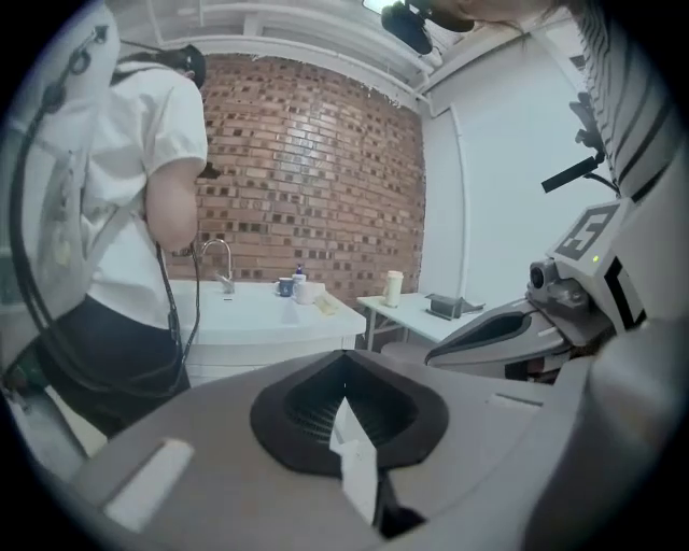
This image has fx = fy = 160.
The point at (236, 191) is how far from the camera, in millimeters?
720 mm

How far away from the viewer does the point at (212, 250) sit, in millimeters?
719 mm

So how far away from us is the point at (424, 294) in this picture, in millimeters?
1281 mm

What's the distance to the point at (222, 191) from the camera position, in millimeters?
689 mm

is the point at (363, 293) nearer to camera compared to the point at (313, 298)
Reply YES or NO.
NO

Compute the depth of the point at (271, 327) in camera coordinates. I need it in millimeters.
425 mm

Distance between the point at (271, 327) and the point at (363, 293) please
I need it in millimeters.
779 mm

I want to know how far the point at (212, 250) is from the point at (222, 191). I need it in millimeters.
322 mm

